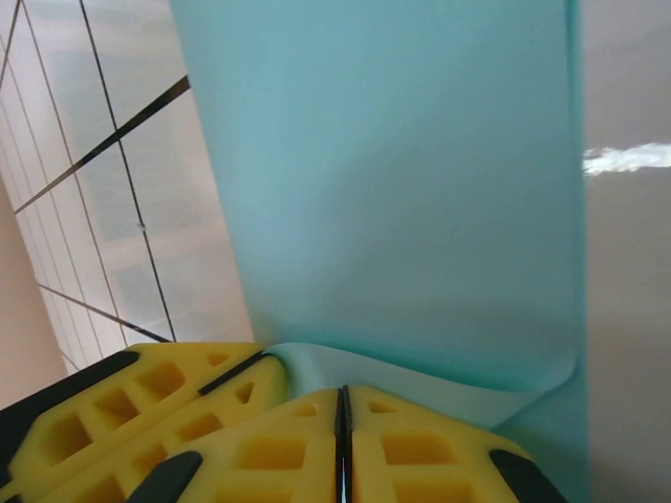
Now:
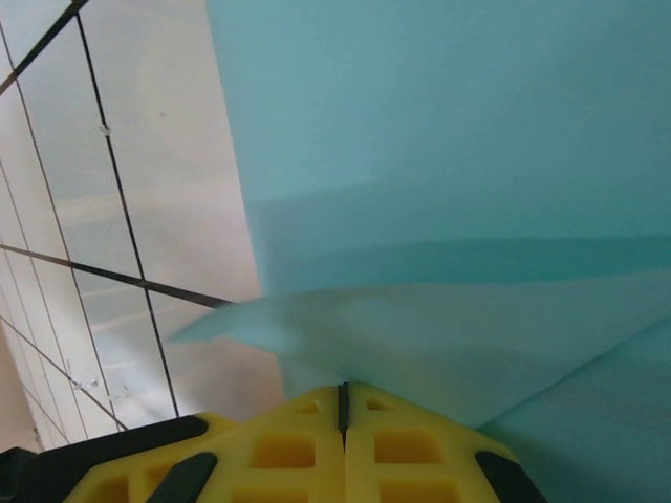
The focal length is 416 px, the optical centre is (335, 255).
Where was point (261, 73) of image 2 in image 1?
[246, 215]
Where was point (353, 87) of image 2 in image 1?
[303, 239]
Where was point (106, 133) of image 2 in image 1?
[143, 229]
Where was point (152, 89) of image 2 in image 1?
[174, 206]
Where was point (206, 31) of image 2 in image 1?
[208, 177]
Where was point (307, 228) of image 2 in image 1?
[284, 326]
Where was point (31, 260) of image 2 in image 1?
[88, 312]
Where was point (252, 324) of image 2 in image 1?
hidden
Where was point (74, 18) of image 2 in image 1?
[117, 143]
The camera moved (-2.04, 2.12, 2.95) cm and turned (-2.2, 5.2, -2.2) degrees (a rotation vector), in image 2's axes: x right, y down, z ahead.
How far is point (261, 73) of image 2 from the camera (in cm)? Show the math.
Match in image 1: (246, 215)
Lens distortion: small
Corrected for the turn = (246, 215) rotated by (2.2, -5.2, 2.2) degrees = (207, 193)
Disparity in y = 193 - 73 = 120 px
Pixels from centre = 193 - 255 = -62 px
Depth = (focal length · move down - pixels from centre · move ahead) / disparity = (416 · 2.12 - (-62) · 2.95) / 120 = (881.92 - (-182.9)) / 120 = 1064.82 / 120 = 8.9 cm
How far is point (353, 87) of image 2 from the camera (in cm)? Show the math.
Match in image 1: (303, 239)
Lens distortion: small
Corrected for the turn = (303, 239) rotated by (2.2, -5.2, 2.2) degrees = (265, 221)
Disparity in y = 221 - 87 = 134 px
Pixels from centre = 221 - 255 = -34 px
Depth = (focal length · move down - pixels from centre · move ahead) / disparity = (416 · 2.12 - (-34) · 2.95) / 134 = (881.92 - (-100.3)) / 134 = 982.22 / 134 = 7.3 cm
